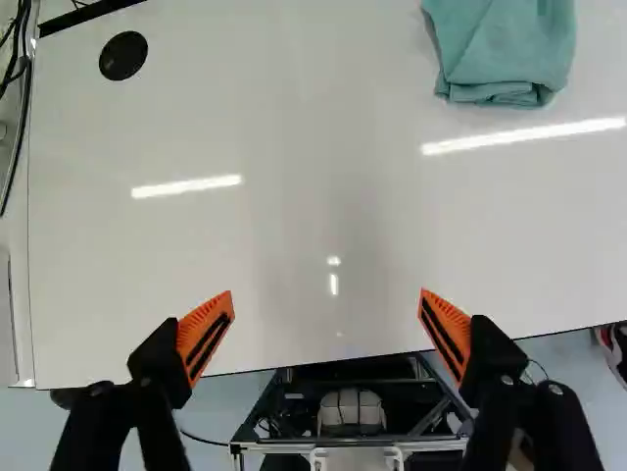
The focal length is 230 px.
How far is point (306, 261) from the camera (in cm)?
30.8
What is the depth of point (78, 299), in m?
0.334
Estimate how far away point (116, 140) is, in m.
0.352
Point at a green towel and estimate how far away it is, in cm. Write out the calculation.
Pixel: (505, 50)
Edges: (437, 53), (573, 53)
Apparent span = 573 − 437 = 136 px
Real span ≈ 15.1 cm
Depth = focal length × real span / apparent span = 230 × 15.1 / 136 = 25.5 cm
